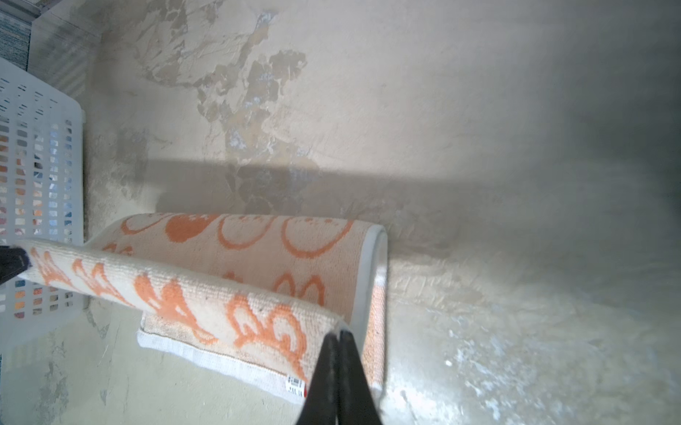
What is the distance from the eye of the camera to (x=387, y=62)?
167 millimetres

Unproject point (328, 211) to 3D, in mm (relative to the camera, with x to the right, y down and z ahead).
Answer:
(-9, -1, 182)

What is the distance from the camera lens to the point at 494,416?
136mm

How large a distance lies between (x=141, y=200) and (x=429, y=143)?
1.036 feet

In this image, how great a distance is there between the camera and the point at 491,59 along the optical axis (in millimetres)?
142

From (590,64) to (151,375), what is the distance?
16.79 inches

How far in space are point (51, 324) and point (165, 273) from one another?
296 mm

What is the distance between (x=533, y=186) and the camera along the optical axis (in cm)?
13.2

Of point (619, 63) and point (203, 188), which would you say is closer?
point (619, 63)

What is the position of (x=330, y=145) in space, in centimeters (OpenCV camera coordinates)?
(-0.7, -4.7, 18.3)

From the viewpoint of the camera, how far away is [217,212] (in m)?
0.231

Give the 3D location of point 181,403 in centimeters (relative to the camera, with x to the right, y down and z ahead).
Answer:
(-15.7, 17.6, 24.3)

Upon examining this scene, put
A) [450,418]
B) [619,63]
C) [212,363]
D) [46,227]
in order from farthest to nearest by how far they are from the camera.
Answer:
[46,227], [212,363], [450,418], [619,63]

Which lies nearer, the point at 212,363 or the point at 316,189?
the point at 316,189

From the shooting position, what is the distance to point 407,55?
0.162 metres

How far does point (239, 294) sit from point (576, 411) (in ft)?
0.563

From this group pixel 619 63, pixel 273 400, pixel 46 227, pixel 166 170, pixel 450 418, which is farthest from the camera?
pixel 46 227

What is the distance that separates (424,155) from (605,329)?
0.118 m

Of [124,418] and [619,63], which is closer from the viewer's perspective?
[619,63]

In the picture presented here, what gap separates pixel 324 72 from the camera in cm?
18.7

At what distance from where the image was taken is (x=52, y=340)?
36.6cm

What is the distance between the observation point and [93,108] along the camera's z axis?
1.119 ft

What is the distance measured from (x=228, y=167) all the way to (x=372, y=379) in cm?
19.8
